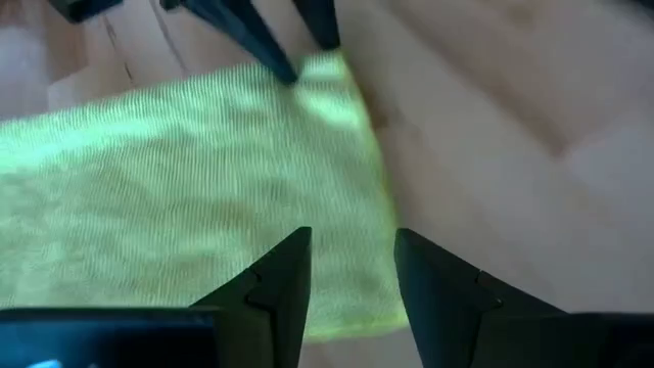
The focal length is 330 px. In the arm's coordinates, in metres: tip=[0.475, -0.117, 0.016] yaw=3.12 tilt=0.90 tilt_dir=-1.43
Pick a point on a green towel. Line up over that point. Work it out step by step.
Green towel: pixel (161, 179)
Spot straight below the gripper: (368, 268)
Error right in the picture: about -0.105 m
Error up in the picture: about 0.053 m
Picture right, in the arm's axes = (cos(yaw), sin(yaw)) = (cos(3.12), sin(3.12)) = (-1.000, 0.022)
Picture up, in the arm's axes = (-sin(yaw), cos(yaw)) = (-0.022, -1.000)
Move = error right * picture right + error up * picture up = -0.105 * (-1.000, 0.022) + 0.053 * (-0.022, -1.000) = (0.104, -0.055) m
Goal = tip + move = (0.475, -0.117) + (0.104, -0.055) = (0.579, -0.172) m
Length of the move = sqrt(0.104^2 + (-0.055)^2) = 0.118 m
Already lined up (within 0.02 m)? 0.118 >= 0.02, so no
